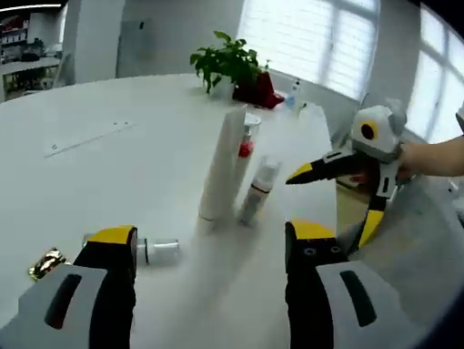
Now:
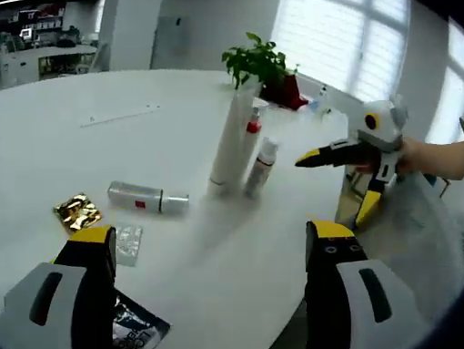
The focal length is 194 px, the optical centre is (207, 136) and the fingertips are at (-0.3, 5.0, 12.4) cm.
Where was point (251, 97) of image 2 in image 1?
[241, 114]
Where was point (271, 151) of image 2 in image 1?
[268, 177]
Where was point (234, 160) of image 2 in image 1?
[226, 191]
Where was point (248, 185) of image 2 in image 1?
[243, 212]
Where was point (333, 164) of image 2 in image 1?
[327, 178]
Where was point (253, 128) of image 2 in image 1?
[245, 151]
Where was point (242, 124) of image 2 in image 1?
[234, 149]
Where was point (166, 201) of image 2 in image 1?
[152, 251]
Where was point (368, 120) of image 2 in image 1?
[365, 130]
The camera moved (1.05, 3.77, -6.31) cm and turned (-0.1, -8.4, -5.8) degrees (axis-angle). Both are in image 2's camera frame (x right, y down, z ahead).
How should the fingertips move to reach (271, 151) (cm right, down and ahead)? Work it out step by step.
Same point in image 1: (268, 177)
Lens distortion: small
Without the rotation = (268, 177) rotated by (0.1, 8.4, 5.8) degrees = (296, 187)
Disparity in y = 187 - 151 = 36 px
Pixels from centre = 187 - 136 = 51 px
Depth = (focal length × move down - pixels from centre × move ahead) / disparity = (194 × 3.77 - 51 × (-6.31)) / 36 = (731.38 - (-321.81)) / 36 = 1053.19 / 36 = 29.3 cm
Right of the camera ≈ 10.0 cm
Down from the camera ≈ 2.3 cm
From the fingertips = (right, down, depth) - fingertips = (10.0, 2.3, 29.3) - (-0.3, 5.0, 12.4) = (10.3, -2.7, 16.9) cm
Between the fingers? no
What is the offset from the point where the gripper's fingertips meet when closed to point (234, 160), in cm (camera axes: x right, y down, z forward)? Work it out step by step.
Same point in image 1: (226, 191)
Lens distortion: small
Without the rotation = (226, 191) rotated by (0.1, 8.4, 5.8) degrees = (249, 195)
Disparity in y = 195 - 160 = 35 px
Pixels from centre = 195 - 136 = 59 px
Depth = (focal length × move down - pixels from centre × move ahead) / disparity = (194 × 3.77 - 59 × (-6.31)) / 35 = (731.38 - (-372.29)) / 35 = 1103.67 / 35 = 31.5 cm
Right of the camera = (x - centre x) × depth / focal length = (234 - 207) × 31.5 / 194 = 4.4 cm
Down from the camera = (y - centre y) × depth / focal length = (160 - 136) × 31.5 / 194 = 3.9 cm
From the fingertips = (right, down, depth) - fingertips = (4.4, 3.9, 31.5) - (-0.3, 5.0, 12.4) = (4.7, -1.1, 19.1) cm
Between the fingers? no
